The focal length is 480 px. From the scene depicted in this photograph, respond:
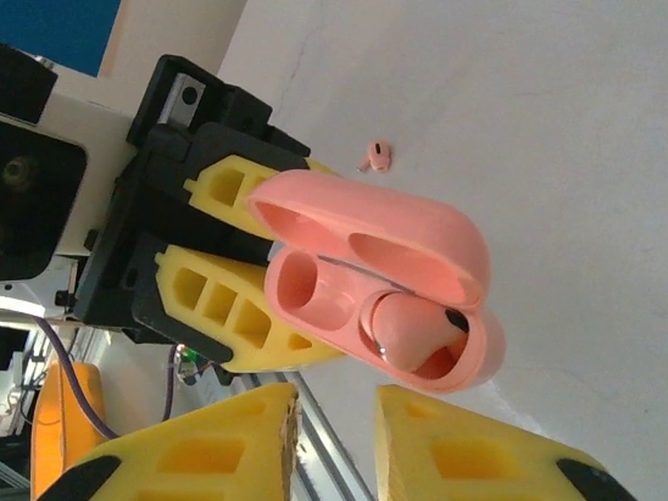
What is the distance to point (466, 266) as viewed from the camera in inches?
3.31

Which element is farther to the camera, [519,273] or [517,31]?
[517,31]

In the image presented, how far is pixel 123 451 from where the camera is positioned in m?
0.07

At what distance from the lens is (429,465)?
0.06 meters

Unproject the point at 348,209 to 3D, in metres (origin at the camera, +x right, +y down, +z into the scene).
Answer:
(0.003, -0.008, 0.094)

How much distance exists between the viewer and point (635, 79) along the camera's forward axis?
22.2 cm

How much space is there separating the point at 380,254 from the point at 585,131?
0.617 ft

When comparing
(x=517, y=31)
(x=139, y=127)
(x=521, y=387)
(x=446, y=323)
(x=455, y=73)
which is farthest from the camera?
(x=455, y=73)

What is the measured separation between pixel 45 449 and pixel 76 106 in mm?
818

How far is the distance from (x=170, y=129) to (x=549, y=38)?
0.22 meters

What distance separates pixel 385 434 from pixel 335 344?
0.123 ft

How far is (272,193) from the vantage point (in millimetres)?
107

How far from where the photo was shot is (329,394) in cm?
35.0

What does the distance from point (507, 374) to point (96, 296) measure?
0.20 meters

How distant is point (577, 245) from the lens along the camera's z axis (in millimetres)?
231

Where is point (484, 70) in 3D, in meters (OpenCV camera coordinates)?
(0.093, -0.111, 0.291)

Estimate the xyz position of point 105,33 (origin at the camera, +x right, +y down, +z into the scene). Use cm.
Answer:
(-29.4, -27.9, 59.9)

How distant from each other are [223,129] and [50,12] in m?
0.58

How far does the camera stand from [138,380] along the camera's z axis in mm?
642

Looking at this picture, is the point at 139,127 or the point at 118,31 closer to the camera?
the point at 139,127

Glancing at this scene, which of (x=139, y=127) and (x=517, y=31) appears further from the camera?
(x=517, y=31)

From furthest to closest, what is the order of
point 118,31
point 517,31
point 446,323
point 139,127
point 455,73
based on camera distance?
1. point 118,31
2. point 455,73
3. point 517,31
4. point 139,127
5. point 446,323

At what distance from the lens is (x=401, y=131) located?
13.34 inches
